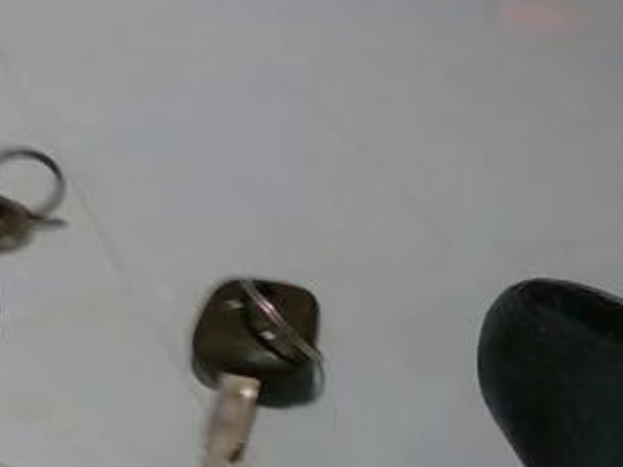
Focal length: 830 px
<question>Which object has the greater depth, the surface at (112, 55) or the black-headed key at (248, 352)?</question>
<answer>surface at (112, 55)</answer>
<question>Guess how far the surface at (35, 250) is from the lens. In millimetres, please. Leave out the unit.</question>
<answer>248</answer>
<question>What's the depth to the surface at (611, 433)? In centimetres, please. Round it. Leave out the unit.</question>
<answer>8</answer>
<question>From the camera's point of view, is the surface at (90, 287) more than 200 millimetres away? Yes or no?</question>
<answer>Yes</answer>
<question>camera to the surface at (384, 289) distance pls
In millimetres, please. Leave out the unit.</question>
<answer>269</answer>
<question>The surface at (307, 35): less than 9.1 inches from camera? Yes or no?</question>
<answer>No</answer>
